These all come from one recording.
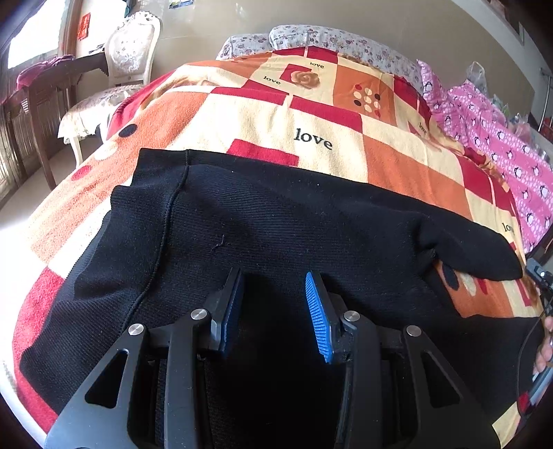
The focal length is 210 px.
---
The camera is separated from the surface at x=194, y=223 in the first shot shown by 12.5 centimeters.
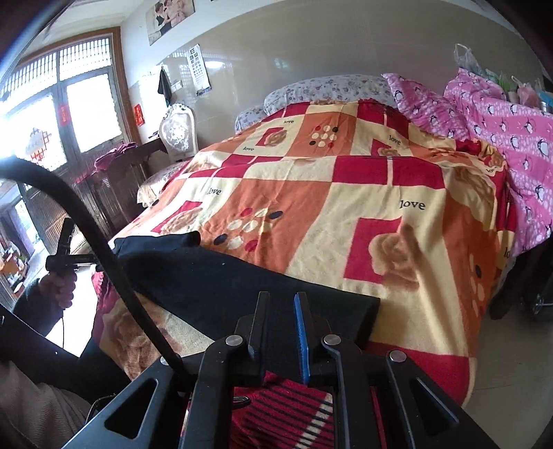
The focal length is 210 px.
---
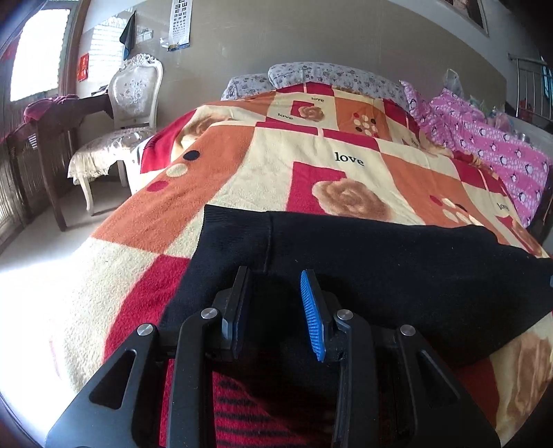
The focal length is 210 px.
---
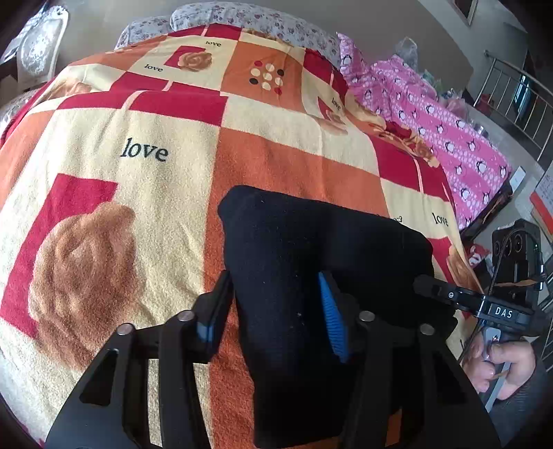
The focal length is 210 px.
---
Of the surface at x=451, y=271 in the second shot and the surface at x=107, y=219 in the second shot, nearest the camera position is the surface at x=451, y=271 in the second shot.
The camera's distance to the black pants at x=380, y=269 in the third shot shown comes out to 13.2 centimeters.
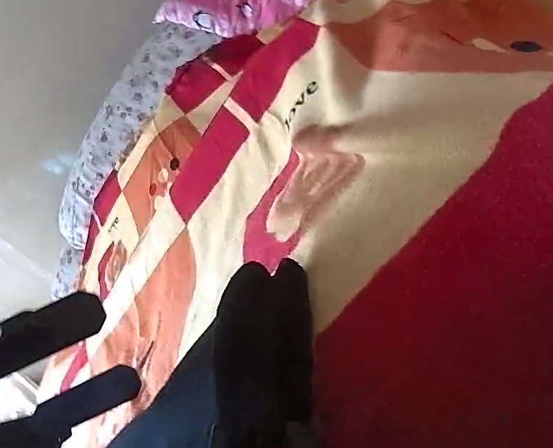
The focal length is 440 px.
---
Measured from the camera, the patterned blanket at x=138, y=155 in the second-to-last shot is 17.2 centimeters away.
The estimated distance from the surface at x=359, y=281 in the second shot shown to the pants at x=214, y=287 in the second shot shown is 18.8 centimeters.
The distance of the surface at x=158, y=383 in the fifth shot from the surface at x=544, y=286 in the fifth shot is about 29.1 centimeters.
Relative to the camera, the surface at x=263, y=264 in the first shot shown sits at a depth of 12.5 centimeters.
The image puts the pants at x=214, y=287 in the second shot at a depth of 27.0 centimeters.
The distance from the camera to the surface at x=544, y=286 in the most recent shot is 8.3 centimeters.
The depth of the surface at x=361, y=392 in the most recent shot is 11.1 centimeters.
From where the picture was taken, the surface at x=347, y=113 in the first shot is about 31.2 centimeters away.
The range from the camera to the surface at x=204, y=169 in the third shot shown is 29.5 centimeters.
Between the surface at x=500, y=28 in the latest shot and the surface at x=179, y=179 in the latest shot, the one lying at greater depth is the surface at x=179, y=179 in the latest shot.
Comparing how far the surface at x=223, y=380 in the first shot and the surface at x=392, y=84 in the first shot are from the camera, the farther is the surface at x=392, y=84 in the first shot.
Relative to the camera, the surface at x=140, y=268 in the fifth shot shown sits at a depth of 52.6 centimeters.
